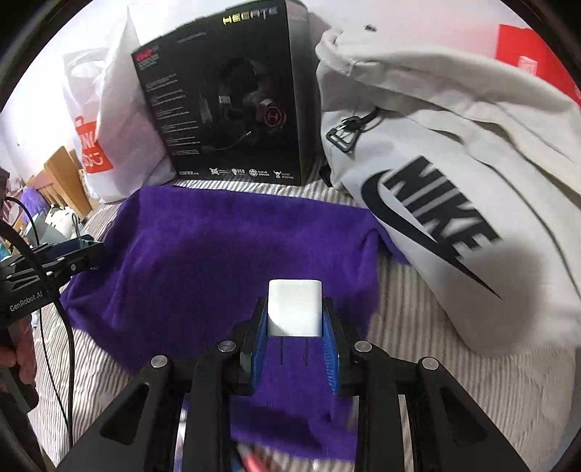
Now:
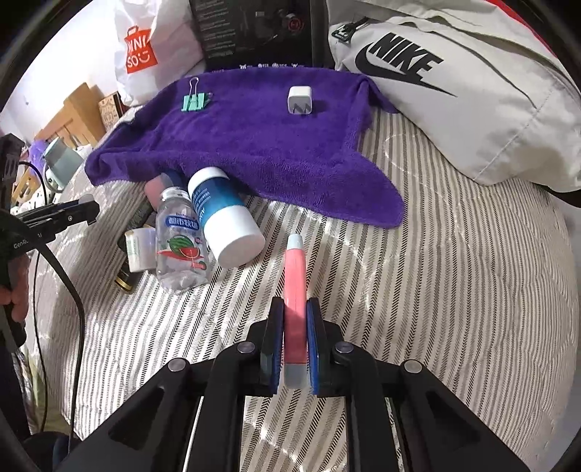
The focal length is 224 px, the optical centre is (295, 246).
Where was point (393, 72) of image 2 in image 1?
[418, 232]
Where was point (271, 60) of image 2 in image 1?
[247, 163]
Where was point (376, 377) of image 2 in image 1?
on the gripper
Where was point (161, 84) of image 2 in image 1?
[123, 190]
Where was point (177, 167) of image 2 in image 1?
hidden
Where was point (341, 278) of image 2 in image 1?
out of view
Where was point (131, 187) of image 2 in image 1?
[111, 360]
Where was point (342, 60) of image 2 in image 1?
[341, 177]
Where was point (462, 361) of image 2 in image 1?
out of view
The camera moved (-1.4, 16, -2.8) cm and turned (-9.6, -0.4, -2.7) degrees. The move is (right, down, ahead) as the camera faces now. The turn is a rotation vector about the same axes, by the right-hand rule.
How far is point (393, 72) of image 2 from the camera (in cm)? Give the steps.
Same point in image 1: (418, 232)
Lens distortion: too large to triangulate
Estimated depth ≈ 17.3 cm
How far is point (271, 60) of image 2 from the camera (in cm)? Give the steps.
Same point in image 1: (247, 163)
Lens distortion: too large to triangulate
Estimated depth ≈ 27.8 cm
